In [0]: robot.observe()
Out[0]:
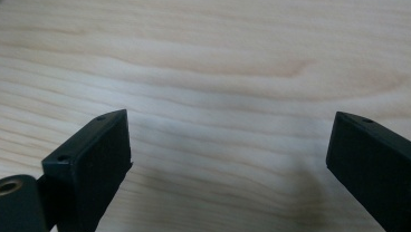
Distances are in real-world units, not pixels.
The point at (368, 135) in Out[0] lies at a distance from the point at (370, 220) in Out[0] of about 50mm.
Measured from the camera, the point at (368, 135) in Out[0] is 71mm away.
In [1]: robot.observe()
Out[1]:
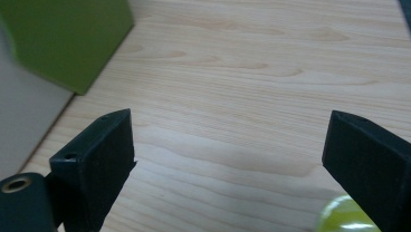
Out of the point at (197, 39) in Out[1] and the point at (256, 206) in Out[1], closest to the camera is the point at (256, 206) in Out[1].
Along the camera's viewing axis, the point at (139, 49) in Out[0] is 141mm out.
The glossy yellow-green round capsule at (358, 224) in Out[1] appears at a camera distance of 139mm.
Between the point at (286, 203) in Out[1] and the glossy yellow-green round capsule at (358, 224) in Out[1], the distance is 40mm.
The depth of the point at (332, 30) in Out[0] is 143mm.
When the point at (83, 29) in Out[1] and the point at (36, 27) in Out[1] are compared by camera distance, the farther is the point at (83, 29) in Out[1].
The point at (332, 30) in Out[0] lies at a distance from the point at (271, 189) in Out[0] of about 102mm.
